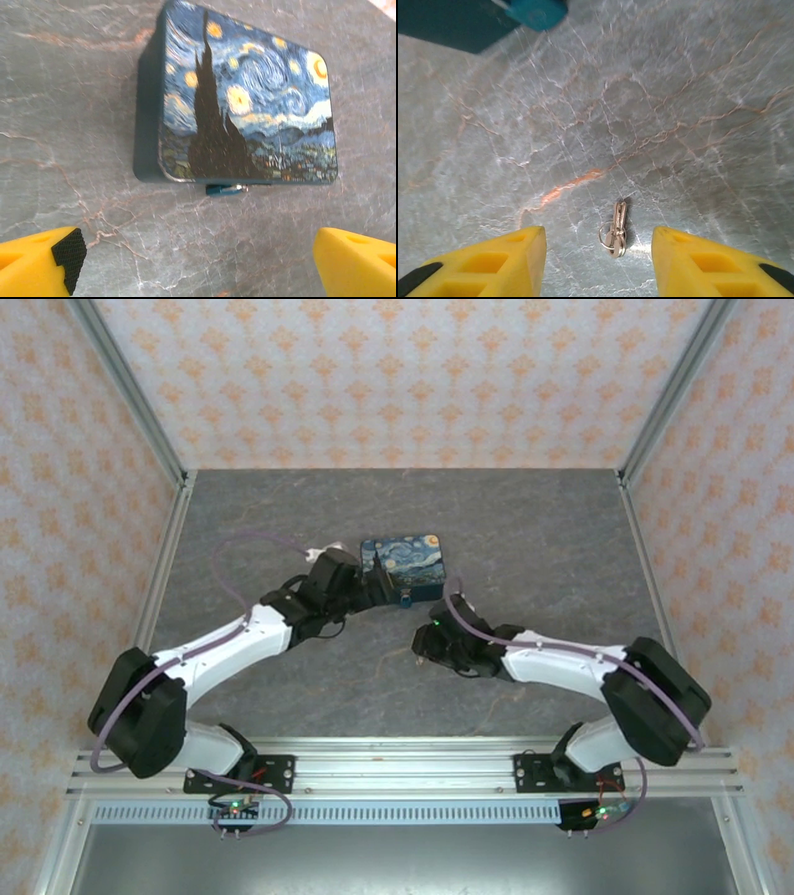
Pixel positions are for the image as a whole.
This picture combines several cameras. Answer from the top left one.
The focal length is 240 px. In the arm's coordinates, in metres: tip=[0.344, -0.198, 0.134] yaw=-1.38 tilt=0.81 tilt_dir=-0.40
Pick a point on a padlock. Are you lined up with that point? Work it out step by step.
Padlock: pixel (221, 189)
Spot straight below the gripper: (123, 218)
Error right in the image ≈ 0.079 m
Error up in the image ≈ 0.023 m
Image right, in the arm's axes = (cos(yaw), sin(yaw)) = (cos(-1.38), sin(-1.38)) = (0.190, -0.982)
Image up, in the arm's axes = (-sin(yaw), cos(yaw)) = (0.982, 0.190)
Move = error right * image right + error up * image up = 0.079 * (0.190, -0.982) + 0.023 * (0.982, 0.190) = (0.038, -0.073) m
New position = tip + move = (0.344, -0.198) + (0.038, -0.073) = (0.382, -0.271) m
Length of the move = sqrt(0.038^2 + (-0.073)^2) = 0.082 m
Lined up (within 0.02 m)? 0.082 >= 0.02, so no
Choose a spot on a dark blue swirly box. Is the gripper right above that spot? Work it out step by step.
Dark blue swirly box: pixel (241, 106)
Spot straight below the gripper: (123, 218)
Error right in the image ≈ 0.065 m
Error up in the image ≈ 0.082 m
Image right, in the arm's axes = (cos(yaw), sin(yaw)) = (cos(-1.38), sin(-1.38)) = (0.190, -0.982)
Image up, in the arm's axes = (-sin(yaw), cos(yaw)) = (0.982, 0.190)
Move = error right * image right + error up * image up = 0.065 * (0.190, -0.982) + 0.082 * (0.982, 0.190) = (0.093, -0.048) m
New position = tip + move = (0.344, -0.198) + (0.093, -0.048) = (0.437, -0.246) m
Length of the move = sqrt(0.093^2 + (-0.048)^2) = 0.105 m
Lined up (within 0.02 m)? 0.105 >= 0.02, so no
